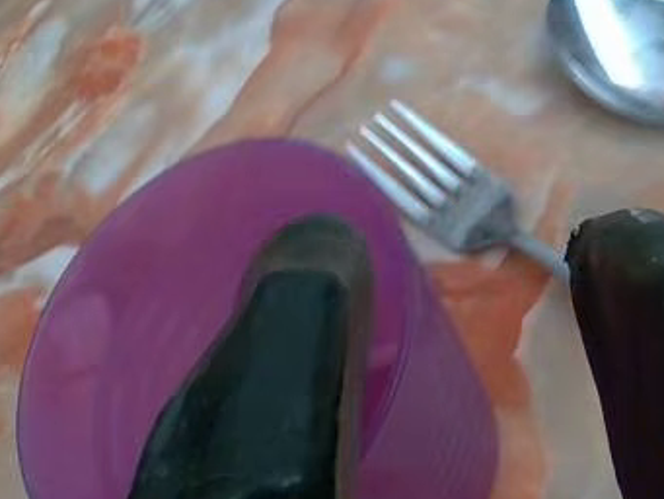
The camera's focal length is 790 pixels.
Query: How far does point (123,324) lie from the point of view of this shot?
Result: 14.6cm.
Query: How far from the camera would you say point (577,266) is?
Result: 10.3cm.
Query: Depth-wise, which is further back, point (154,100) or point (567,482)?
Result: Point (154,100).
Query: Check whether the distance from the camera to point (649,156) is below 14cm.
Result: No.
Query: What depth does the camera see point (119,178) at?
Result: 29.7cm.
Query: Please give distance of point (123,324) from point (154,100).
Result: 18.3cm.
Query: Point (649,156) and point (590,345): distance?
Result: 11.7cm.
